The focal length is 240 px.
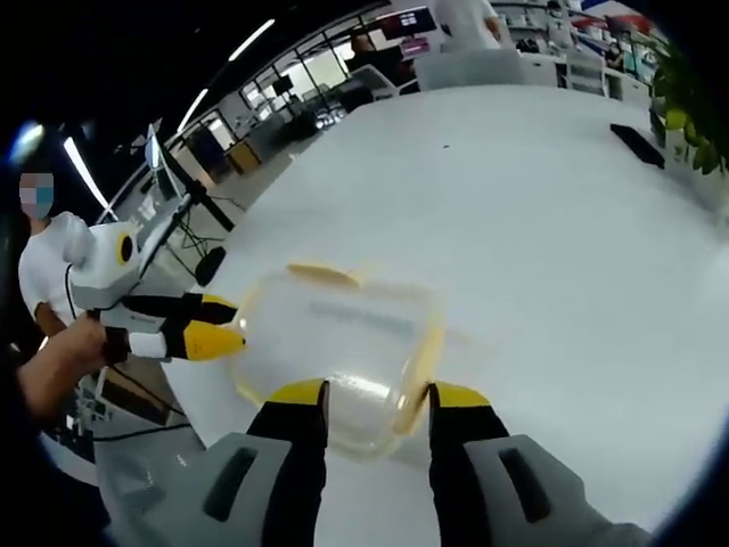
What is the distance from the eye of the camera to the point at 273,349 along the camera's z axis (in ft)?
0.825

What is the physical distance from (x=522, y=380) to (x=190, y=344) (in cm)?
24.6

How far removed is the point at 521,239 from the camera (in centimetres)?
21.7

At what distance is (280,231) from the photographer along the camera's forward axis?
413mm

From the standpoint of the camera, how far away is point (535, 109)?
1.261 feet

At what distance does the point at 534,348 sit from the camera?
15.6 cm

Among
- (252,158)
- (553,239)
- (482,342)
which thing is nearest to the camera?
(482,342)

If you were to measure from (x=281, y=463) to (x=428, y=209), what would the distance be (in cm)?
29.9

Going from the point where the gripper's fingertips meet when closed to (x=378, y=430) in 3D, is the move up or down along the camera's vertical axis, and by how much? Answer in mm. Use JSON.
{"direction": "down", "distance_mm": 64}

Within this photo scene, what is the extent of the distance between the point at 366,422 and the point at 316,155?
0.673m

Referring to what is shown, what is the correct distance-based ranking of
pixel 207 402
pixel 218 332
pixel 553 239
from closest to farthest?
pixel 218 332, pixel 553 239, pixel 207 402

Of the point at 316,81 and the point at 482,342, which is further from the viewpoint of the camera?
the point at 316,81

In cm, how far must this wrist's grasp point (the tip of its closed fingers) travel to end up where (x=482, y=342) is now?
9.2

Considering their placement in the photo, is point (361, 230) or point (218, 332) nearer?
point (218, 332)

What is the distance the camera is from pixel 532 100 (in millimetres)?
424

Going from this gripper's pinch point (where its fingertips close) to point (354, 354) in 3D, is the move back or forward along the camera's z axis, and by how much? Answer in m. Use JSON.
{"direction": "forward", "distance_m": 0.080}

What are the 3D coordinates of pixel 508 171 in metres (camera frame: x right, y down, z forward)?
(0.193, -0.153, 0.284)

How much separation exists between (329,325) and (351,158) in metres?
0.405

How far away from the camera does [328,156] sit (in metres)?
0.568

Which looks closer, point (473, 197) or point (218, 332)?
point (218, 332)

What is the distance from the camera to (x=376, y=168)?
16.46 inches

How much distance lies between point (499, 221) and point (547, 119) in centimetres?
39.4

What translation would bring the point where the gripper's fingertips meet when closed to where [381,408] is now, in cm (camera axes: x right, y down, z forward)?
(-0.6, 4.7, 4.2)

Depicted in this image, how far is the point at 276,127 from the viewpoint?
13.003 ft

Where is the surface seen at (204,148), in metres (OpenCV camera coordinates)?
(-3.950, -2.999, 3.977)

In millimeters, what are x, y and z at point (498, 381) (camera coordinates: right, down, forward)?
(95, 79, 155)

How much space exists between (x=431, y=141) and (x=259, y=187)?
3491 mm
